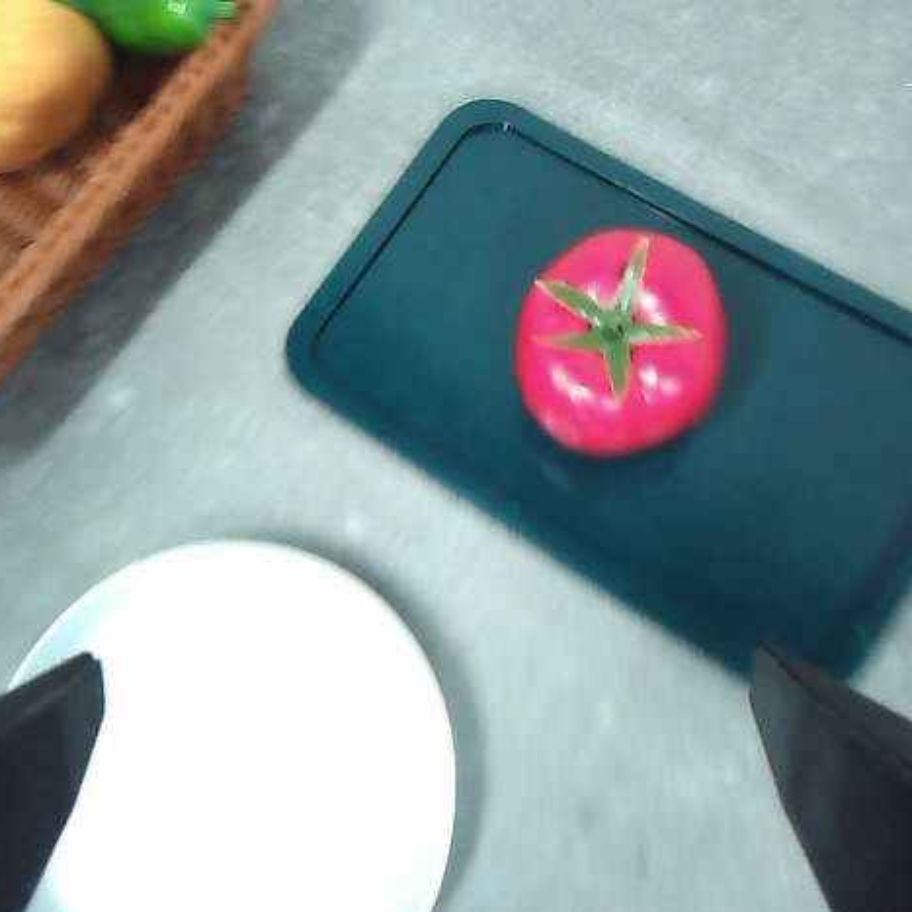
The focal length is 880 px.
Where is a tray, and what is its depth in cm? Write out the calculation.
Position in the image: (844, 508)
Endpoints: (542, 548), (746, 228)
Size in the image = sqrt((746 - 542)**2 + (548 - 228)**2) = 379 px
True size ~ 15.8 cm
Distance = focal length * true size / size in the image = 880 * 15.8 / 379 = 36.7 cm
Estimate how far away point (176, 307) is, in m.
0.40
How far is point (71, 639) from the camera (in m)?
0.36
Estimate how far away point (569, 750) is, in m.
0.34
